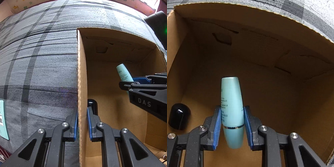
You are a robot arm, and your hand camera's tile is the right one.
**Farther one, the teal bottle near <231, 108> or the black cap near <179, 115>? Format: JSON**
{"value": "black cap"}

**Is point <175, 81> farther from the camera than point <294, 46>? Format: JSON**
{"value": true}

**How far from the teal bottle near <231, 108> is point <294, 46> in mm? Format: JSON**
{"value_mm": 91}

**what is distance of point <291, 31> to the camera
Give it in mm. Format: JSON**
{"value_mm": 78}

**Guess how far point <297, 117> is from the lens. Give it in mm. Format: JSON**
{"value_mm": 157}

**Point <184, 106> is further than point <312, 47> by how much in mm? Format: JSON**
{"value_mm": 58}

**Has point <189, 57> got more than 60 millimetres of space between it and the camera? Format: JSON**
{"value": true}

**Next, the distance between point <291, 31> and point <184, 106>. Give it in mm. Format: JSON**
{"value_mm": 180}

